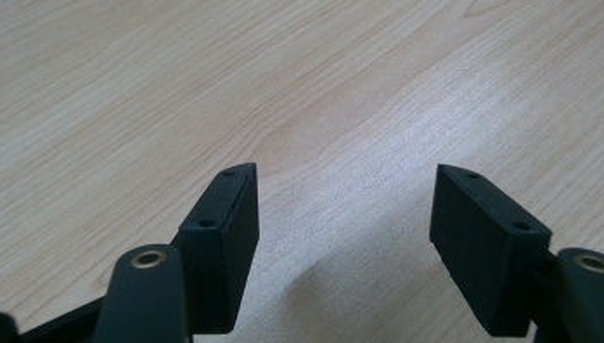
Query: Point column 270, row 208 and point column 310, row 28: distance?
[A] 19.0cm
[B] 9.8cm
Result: [B]
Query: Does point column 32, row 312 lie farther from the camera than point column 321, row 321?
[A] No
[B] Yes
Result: [B]
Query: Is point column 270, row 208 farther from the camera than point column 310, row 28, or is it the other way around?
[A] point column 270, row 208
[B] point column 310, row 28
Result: [B]
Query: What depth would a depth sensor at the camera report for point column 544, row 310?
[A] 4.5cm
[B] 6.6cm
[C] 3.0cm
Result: [B]
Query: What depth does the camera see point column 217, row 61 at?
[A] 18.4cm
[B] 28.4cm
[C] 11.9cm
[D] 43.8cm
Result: [A]
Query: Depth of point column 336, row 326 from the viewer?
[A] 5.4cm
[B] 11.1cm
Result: [B]
